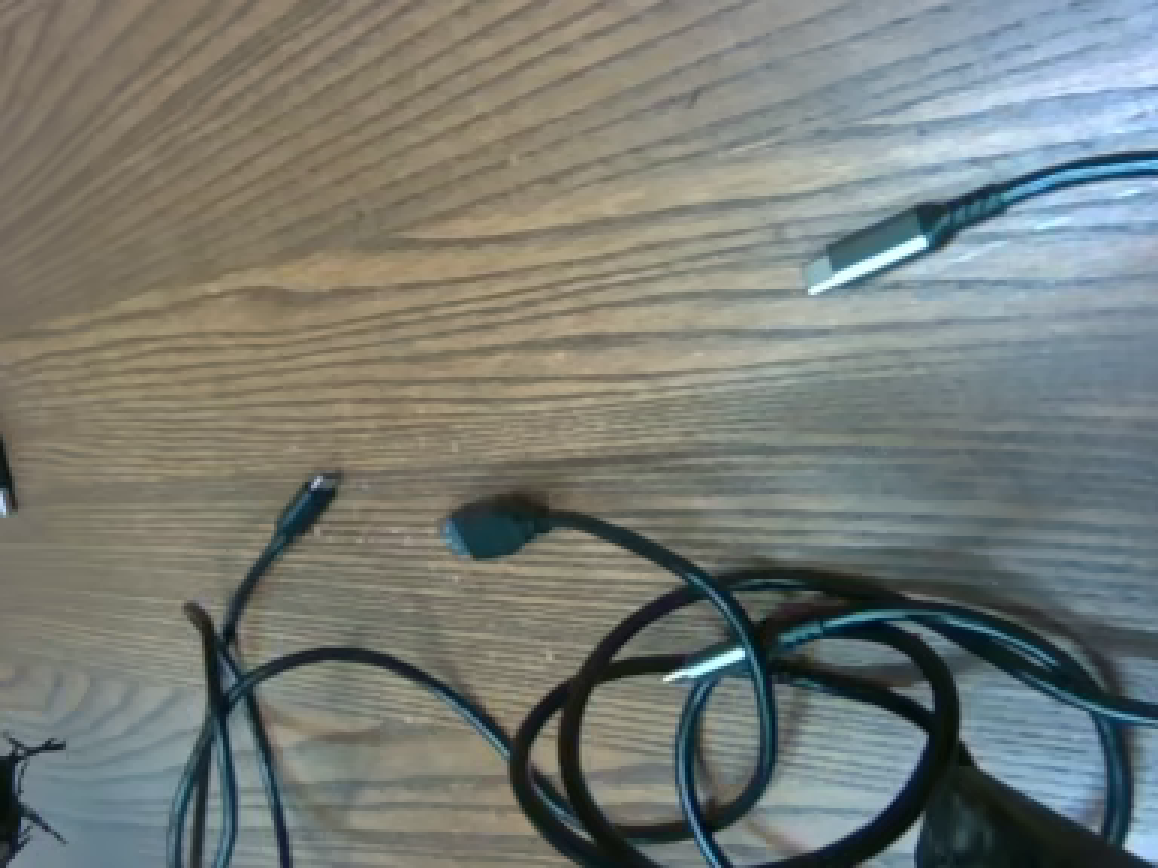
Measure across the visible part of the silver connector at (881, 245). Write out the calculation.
Actual span ≈ 2.8 cm
Endpoints: (805, 277), (925, 227)
Apparent span = √((925 - 805)² + (277 - 227)²) = 130 px
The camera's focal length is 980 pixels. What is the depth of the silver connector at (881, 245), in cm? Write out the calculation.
Distance from the camera = focal length · actual span / apparent span = 980 · 2.8 / 130 = 21.1 cm
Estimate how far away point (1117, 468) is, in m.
0.20
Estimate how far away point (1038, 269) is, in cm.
20.5
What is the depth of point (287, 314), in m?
0.34
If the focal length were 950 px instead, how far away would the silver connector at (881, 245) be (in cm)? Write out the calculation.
Distance from the camera = focal length · actual span / apparent span = 950 · 2.8 / 130 = 20.5 cm
